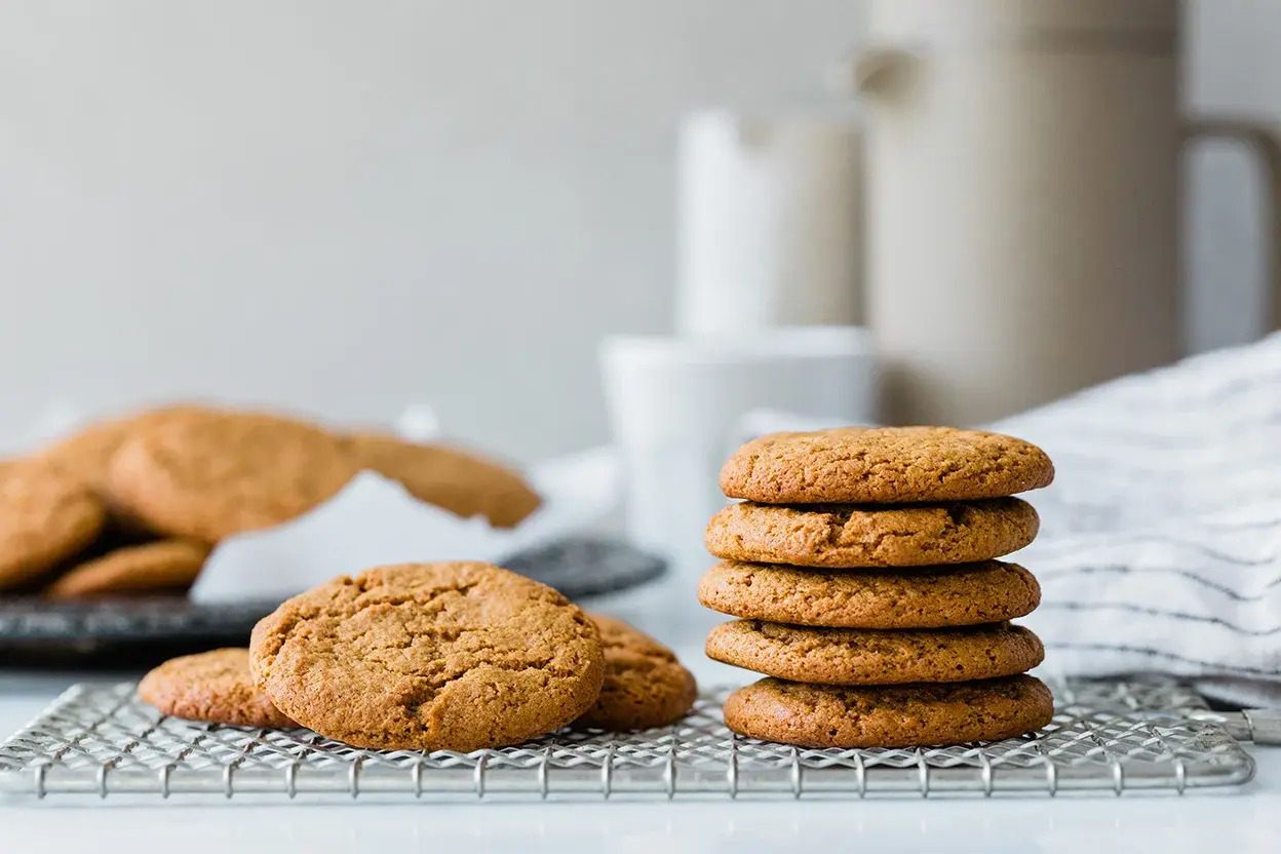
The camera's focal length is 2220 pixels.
What size is the golden brown cookie near 429,657 along its longest edge? around 74 millimeters
For my depth test, please say which of the stack of cookie near 878,586 and the white ceramic mug near 708,412 is the farther object. the white ceramic mug
Let's figure out how wide the stack of cookie near 878,586 is. around 73 millimeters
